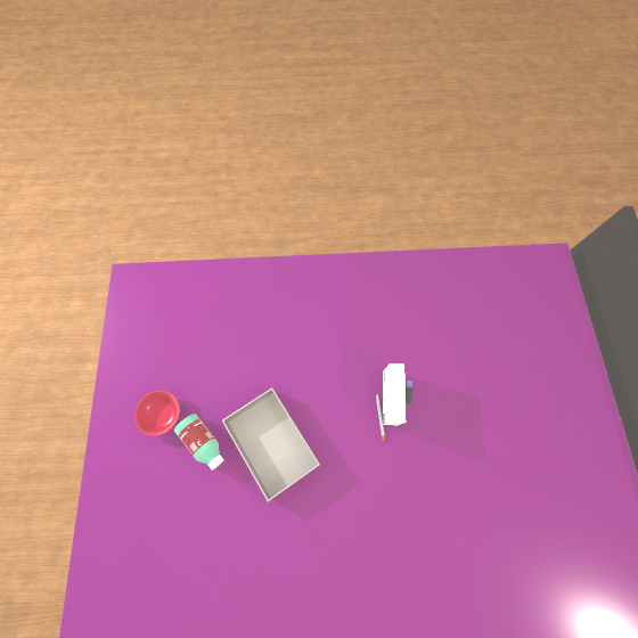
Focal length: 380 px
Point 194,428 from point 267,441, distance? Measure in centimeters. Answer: 15.5 centimeters.
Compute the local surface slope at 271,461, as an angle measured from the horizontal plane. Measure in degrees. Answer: 0°.
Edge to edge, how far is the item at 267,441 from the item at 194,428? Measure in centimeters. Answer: 3.2 centimeters.
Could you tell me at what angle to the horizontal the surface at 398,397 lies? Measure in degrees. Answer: 0°.
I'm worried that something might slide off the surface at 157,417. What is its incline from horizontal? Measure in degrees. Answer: 1°.
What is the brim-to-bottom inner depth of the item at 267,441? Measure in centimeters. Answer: 4.3 centimeters.
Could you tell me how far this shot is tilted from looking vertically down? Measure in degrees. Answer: 19°.
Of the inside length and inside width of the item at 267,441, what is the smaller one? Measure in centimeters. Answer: 11.8 centimeters.
